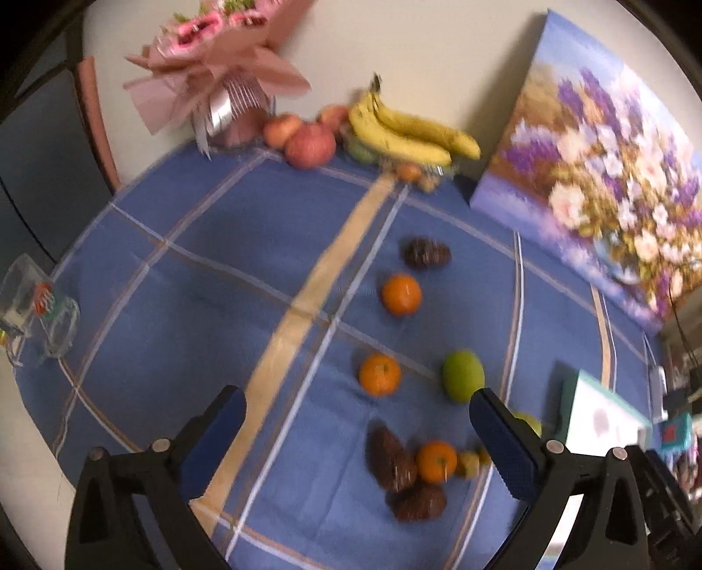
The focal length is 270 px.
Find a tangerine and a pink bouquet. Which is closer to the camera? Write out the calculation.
Tangerine: at (378, 375), depth ≈ 20.9 cm
Pink bouquet: at (220, 94), depth ≈ 23.1 cm
Compare the depths: 20.9 < 23.1
Closer: tangerine
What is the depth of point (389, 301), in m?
0.252
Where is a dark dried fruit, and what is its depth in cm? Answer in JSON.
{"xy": [393, 468], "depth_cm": 17.4}
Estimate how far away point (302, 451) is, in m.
0.192
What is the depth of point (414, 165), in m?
0.350
